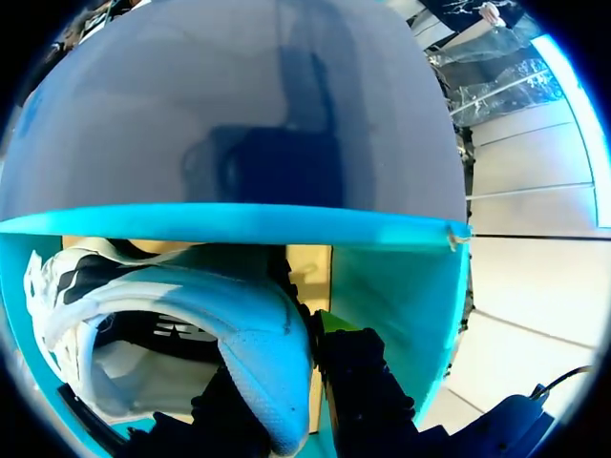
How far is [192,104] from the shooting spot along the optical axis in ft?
0.532

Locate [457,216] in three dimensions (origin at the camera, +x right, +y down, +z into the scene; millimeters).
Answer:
(229, -26, 237)

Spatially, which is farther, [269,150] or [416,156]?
[416,156]

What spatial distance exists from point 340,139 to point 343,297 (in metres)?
0.157

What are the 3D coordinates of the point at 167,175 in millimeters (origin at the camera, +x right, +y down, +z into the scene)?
(-134, -57, 159)

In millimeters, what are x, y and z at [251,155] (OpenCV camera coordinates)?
(-50, -74, 177)

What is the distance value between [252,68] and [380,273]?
0.828ft

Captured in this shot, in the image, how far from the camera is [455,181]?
23.8 centimetres

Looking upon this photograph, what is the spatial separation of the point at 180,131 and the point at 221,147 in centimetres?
5.4

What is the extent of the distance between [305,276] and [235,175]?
11.4cm

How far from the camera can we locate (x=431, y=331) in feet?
0.210

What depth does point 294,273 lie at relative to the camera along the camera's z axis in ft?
0.592

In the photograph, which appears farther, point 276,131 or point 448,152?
point 448,152

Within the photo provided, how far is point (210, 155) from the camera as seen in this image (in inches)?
6.64

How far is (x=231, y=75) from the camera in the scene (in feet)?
0.558

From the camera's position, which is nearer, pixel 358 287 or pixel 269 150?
pixel 358 287

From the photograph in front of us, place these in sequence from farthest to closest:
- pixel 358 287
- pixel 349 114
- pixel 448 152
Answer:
pixel 448 152
pixel 349 114
pixel 358 287

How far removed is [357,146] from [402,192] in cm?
7.4

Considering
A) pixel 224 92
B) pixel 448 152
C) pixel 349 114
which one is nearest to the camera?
pixel 224 92

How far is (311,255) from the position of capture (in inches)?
7.24

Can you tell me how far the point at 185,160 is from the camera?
6.42 inches

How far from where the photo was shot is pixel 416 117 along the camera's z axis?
223mm

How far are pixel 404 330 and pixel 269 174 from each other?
0.164 m
